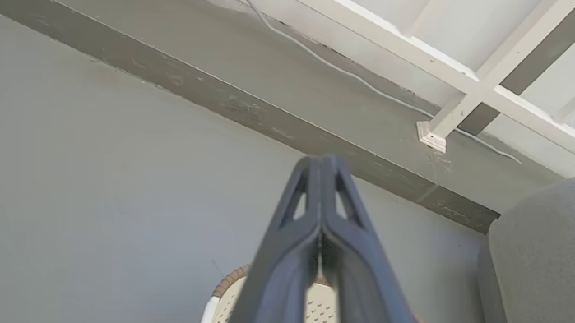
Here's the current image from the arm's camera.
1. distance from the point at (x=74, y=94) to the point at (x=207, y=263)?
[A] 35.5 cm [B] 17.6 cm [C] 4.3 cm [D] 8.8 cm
A
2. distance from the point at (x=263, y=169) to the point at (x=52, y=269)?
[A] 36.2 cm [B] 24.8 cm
A
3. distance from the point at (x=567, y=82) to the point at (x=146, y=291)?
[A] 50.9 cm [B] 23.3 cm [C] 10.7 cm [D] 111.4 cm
D
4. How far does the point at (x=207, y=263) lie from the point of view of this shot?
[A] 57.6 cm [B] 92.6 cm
A
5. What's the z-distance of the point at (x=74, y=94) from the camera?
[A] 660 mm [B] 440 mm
A
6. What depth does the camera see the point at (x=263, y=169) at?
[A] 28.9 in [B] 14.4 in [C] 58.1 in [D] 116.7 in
A
